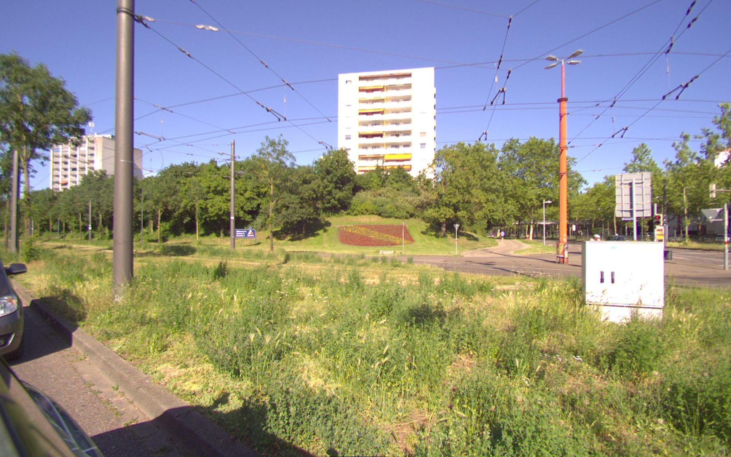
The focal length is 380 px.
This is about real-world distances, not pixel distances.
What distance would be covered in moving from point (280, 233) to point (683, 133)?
167 ft

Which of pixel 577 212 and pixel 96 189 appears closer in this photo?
pixel 96 189

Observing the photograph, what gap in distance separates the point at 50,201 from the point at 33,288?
262 ft

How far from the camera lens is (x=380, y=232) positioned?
158 feet

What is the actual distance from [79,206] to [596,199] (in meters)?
93.4

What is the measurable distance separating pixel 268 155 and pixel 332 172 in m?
27.1

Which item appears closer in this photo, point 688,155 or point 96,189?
point 688,155

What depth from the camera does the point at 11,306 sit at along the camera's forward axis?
14.3ft

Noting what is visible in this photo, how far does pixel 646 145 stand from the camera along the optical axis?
53721 mm

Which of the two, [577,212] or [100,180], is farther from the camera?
[577,212]

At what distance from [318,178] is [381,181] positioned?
1447 centimetres

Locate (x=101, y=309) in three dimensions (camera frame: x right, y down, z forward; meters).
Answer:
(-4.31, 1.34, 6.34)

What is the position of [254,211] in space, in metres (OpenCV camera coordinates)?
(-15.39, -2.21, 55.29)

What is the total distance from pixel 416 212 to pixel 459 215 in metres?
10.1

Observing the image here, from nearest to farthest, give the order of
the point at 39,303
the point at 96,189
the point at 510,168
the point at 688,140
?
the point at 39,303 → the point at 688,140 → the point at 96,189 → the point at 510,168

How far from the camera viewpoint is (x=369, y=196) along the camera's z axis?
56536 millimetres

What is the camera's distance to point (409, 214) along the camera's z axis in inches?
2097

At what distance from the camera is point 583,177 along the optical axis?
6968cm

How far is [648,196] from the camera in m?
28.8

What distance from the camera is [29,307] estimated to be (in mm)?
7629

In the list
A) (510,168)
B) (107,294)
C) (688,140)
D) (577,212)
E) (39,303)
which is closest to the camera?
(107,294)

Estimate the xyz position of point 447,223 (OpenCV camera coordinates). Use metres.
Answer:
(12.04, -0.54, 52.09)

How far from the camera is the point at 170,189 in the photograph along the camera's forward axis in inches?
1495
